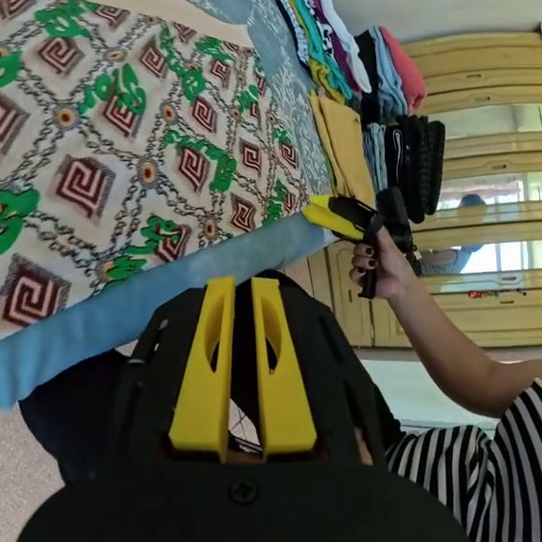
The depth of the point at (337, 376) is 77 millimetres.
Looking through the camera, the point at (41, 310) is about 129 millimetres away.
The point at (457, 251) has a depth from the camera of 1473 millimetres.
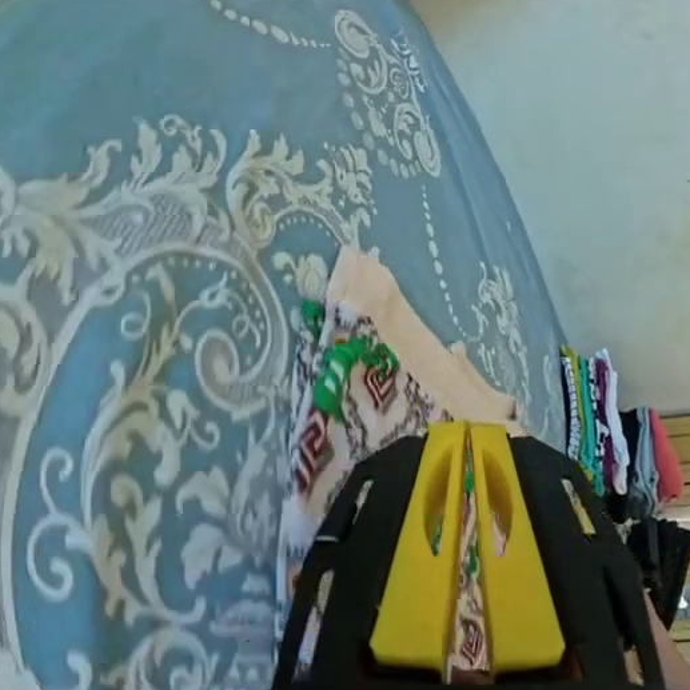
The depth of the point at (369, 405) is 268 millimetres.
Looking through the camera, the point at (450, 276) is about 462 millimetres away.
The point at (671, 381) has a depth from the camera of 1226 millimetres.
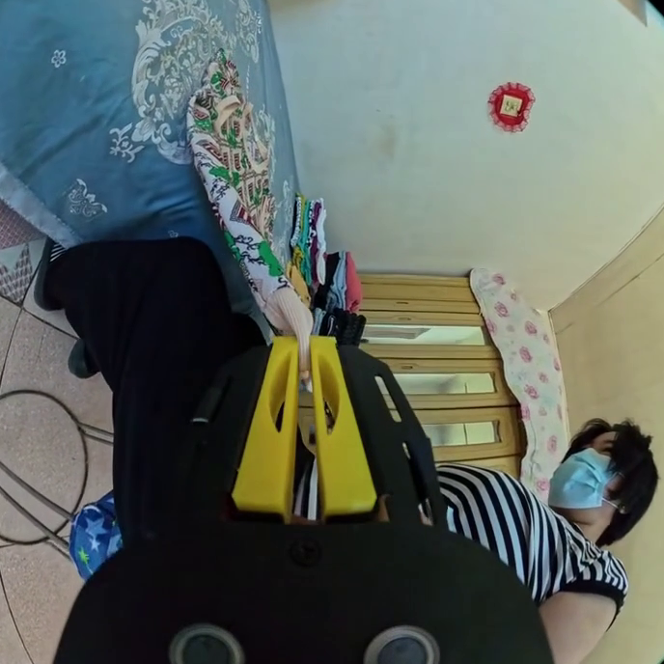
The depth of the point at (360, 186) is 1552 millimetres.
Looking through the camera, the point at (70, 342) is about 585 millimetres away.
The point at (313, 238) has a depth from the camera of 1320 millimetres.
